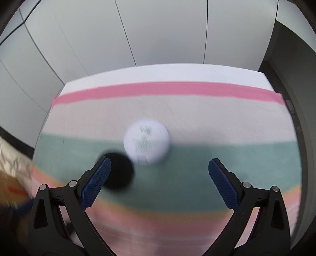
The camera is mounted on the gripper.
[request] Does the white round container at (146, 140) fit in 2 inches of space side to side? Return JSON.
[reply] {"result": false}
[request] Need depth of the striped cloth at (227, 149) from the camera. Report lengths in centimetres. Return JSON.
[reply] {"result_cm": 14.6}
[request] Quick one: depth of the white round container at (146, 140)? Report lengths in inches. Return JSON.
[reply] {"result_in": 6.0}
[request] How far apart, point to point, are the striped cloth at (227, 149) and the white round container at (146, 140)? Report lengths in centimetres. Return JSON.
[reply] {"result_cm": 10.9}
